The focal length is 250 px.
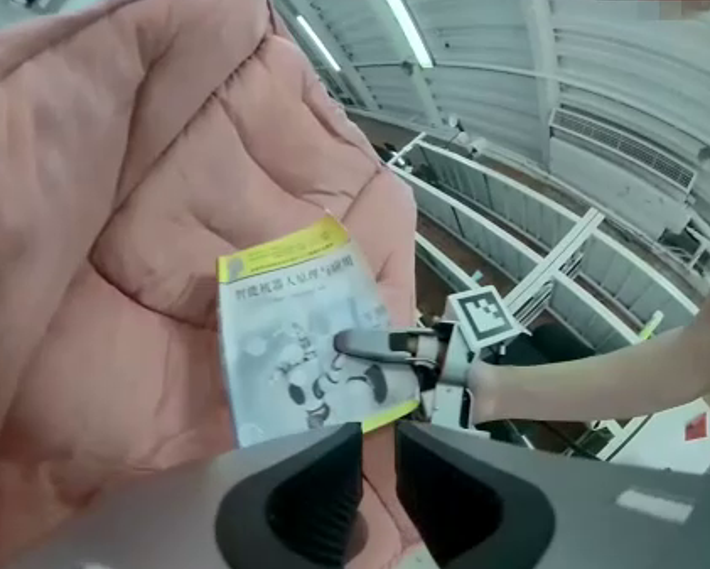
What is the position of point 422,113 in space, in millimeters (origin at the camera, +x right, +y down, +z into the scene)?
(1062, -2834, 3719)

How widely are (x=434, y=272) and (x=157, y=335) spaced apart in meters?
2.561

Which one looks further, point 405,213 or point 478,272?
point 478,272

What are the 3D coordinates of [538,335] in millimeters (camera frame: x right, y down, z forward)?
(928, 250, 1091)

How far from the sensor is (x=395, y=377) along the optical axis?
24.9cm

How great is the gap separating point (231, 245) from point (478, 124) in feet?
12.680

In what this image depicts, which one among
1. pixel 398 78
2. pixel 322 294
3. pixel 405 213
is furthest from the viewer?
pixel 398 78

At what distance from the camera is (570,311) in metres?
1.450

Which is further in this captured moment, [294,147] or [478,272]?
[478,272]

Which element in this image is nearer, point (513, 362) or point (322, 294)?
point (322, 294)

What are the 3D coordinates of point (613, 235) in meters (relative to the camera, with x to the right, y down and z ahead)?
(2.361, -0.495, 1.687)

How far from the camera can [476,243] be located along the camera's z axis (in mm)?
2312

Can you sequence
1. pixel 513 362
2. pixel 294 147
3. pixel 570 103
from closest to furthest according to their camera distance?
pixel 294 147 < pixel 513 362 < pixel 570 103

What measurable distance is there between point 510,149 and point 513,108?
677 mm

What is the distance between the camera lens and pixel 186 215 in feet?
1.080

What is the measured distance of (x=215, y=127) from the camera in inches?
13.31

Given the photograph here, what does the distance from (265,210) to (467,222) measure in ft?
6.514

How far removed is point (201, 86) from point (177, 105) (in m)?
0.050

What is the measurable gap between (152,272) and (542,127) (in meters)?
2.944

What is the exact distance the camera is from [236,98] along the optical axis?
1.135 feet

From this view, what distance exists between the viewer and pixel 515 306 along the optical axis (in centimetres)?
141.1

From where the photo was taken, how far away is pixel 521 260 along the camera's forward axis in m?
1.615

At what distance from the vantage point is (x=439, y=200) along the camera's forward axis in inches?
85.28
